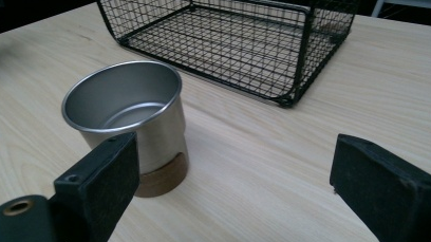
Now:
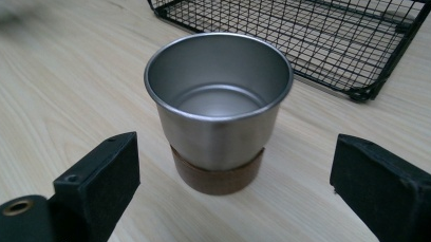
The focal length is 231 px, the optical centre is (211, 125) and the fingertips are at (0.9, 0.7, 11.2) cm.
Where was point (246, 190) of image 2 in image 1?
[173, 191]
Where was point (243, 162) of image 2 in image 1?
[164, 162]
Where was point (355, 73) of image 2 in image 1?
[282, 82]
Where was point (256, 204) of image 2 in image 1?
[180, 202]
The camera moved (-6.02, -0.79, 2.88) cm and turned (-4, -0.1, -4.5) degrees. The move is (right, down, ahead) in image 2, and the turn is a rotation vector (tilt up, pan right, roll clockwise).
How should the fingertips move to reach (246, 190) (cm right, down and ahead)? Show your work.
Match in image 1: (173, 191)
Lens distortion: small
With the camera's turn undone = (173, 191) rotated by (4, 0.1, 4.5) degrees = (170, 171)
Disparity in x = 170 - 246 = -76 px
Pixels from centre = 170 - 211 = -41 px
Depth = (focal length * move right - pixels from centre * move ahead) / disparity = (231 * (-6.02) - (-41) * 2.88) / (-76) = (-1390.62 - (-118.08)) / (-76) = -1272.54 / (-76) = 16.7 cm
Right of the camera = (x - centre x) * depth / focal length = (246 - 211) * 16.7 / 231 = 2.5 cm
Down from the camera = (y - centre y) * depth / focal length = (190 - 125) * 16.7 / 231 = 4.7 cm
From the fingertips = (right, down, depth) - fingertips = (2.5, 4.7, 16.7) - (0.9, 0.7, 11.2) = (1.6, 4.0, 5.5) cm
Between the fingers? no
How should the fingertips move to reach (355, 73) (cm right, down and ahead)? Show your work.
Match in image 1: (282, 82)
Lens distortion: small
With the camera's turn undone = (282, 82) rotated by (4, 0.1, 4.5) degrees = (287, 71)
Disparity in x = 287 - 355 = -68 px
Pixels from centre = 287 - 211 = 76 px
Depth = (focal length * move right - pixels from centre * move ahead) / disparity = (231 * (-6.02) - 76 * 2.88) / (-68) = (-1390.62 - 218.88) / (-68) = -1609.5 / (-68) = 23.7 cm
Right of the camera = (x - centre x) * depth / focal length = (355 - 211) * 23.7 / 231 = 14.8 cm
Down from the camera = (y - centre y) * depth / focal length = (73 - 125) * 23.7 / 231 = -5.3 cm
From the fingertips = (right, down, depth) - fingertips = (14.8, -5.3, 23.7) - (0.9, 0.7, 11.2) = (13.9, -6.0, 12.5) cm
Between the fingers? no
